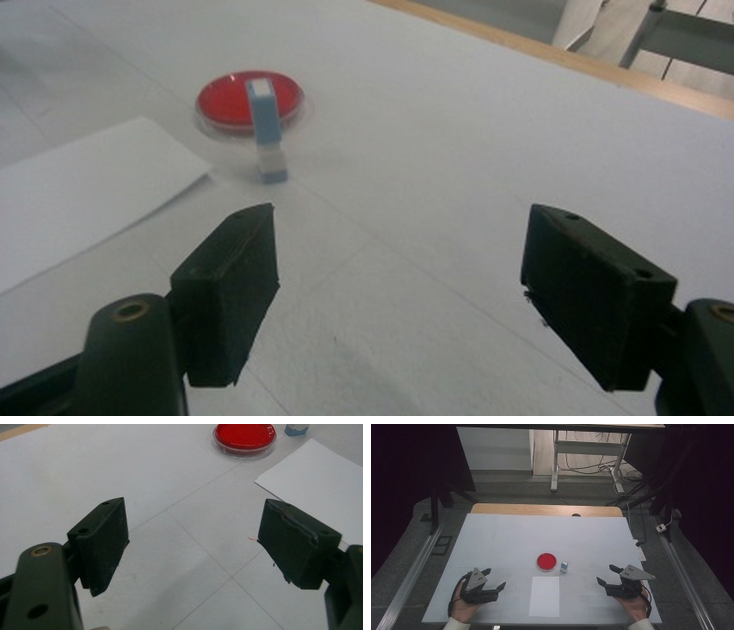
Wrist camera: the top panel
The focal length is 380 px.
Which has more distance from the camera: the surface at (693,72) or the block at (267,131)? The surface at (693,72)
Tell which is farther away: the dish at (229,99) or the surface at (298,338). The dish at (229,99)
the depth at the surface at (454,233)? 8.5 inches
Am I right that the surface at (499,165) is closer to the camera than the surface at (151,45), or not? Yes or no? Yes
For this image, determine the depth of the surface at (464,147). 10.7 inches
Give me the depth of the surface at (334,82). 13.1 inches
